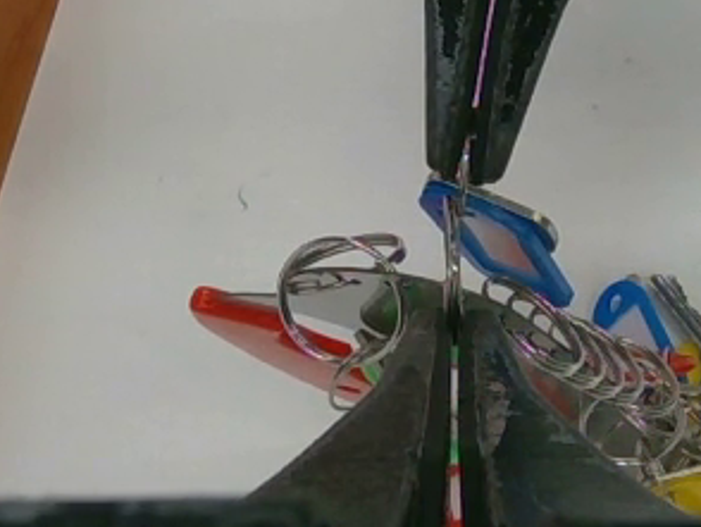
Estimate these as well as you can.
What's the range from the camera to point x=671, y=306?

27 centimetres

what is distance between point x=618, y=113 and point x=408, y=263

9 centimetres

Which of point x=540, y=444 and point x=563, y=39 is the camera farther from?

point x=563, y=39

